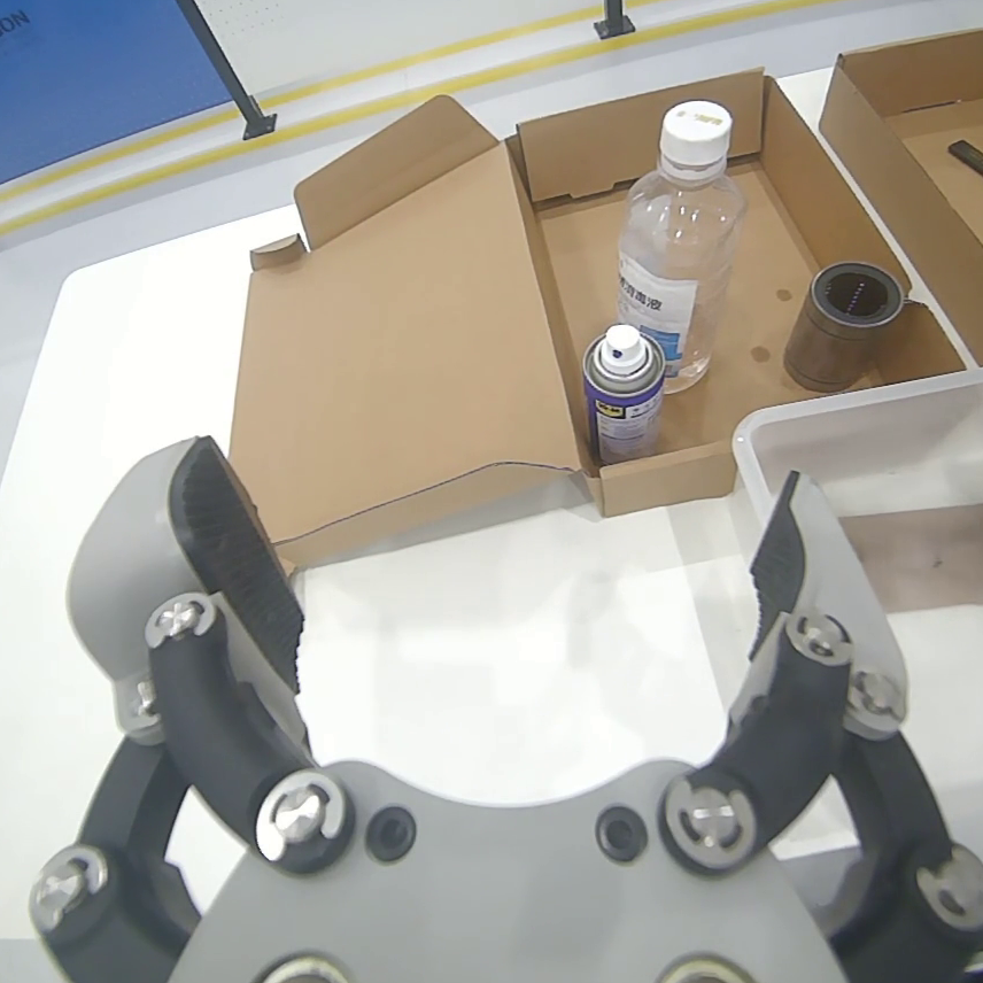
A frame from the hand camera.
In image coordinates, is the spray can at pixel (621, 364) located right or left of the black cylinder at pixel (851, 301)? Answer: left
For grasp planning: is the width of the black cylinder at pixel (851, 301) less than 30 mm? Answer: no
